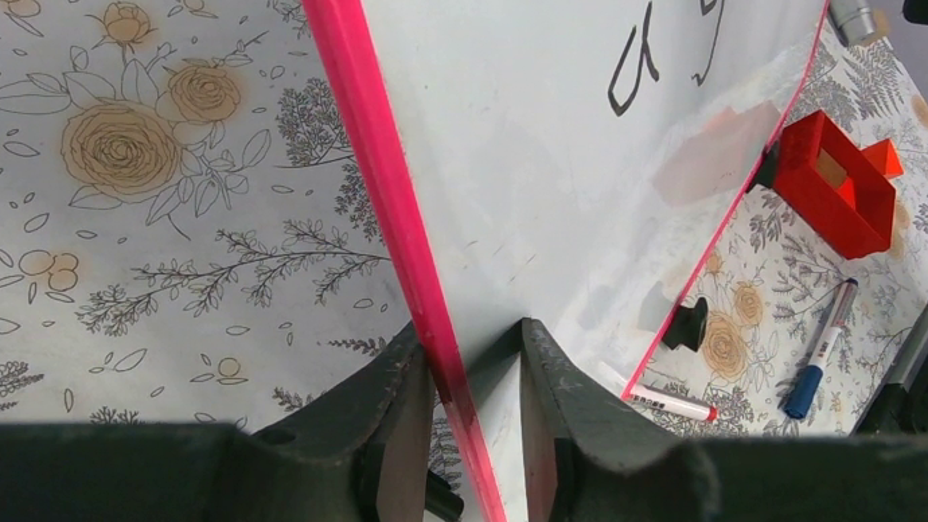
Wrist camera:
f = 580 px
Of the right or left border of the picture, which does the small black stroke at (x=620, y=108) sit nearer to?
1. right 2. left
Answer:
1
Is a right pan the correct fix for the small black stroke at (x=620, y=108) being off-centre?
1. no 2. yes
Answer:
2
